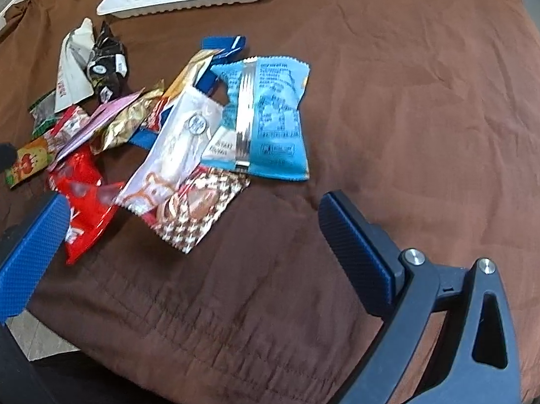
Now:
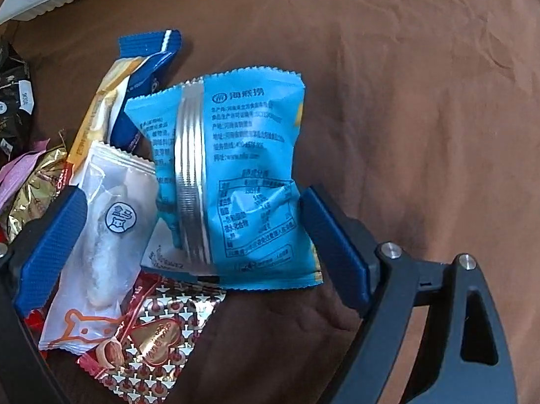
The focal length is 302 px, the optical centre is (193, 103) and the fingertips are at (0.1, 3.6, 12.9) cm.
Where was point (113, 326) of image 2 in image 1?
[174, 191]
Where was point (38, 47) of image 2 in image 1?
[132, 36]
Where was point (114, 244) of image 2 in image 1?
[188, 139]
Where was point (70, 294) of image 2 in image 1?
[151, 165]
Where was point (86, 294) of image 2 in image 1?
[163, 166]
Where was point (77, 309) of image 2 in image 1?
[155, 173]
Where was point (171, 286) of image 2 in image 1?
[217, 172]
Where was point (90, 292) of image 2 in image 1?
[165, 165]
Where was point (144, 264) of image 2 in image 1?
[204, 156]
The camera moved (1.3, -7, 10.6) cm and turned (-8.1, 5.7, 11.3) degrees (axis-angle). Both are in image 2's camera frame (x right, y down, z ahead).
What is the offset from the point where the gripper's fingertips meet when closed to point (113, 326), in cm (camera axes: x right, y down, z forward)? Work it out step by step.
Same point in image 1: (174, 191)
Lens distortion: too large to triangulate
Depth ≈ 11.1 cm
Right of the camera ≈ -3.8 cm
Down from the camera ≈ 10.6 cm
From the fingertips = (right, down, depth) − fingertips = (-3.8, 10.6, 11.1) − (0.1, 3.6, 12.9) = (-3.9, 7.0, -1.8) cm
Would the fingertips close on that exact spot? no
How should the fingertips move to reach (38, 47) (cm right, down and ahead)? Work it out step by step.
Same point in image 1: (132, 36)
Lens distortion: too large to triangulate
Depth ≈ 27.8 cm
Right of the camera ≈ -15.8 cm
Down from the camera ≈ -5.8 cm
From the fingertips = (right, down, depth) − fingertips = (-15.8, -5.8, 27.8) − (0.1, 3.6, 12.9) = (-15.9, -9.4, 14.9) cm
Would the fingertips close on that exact spot? no
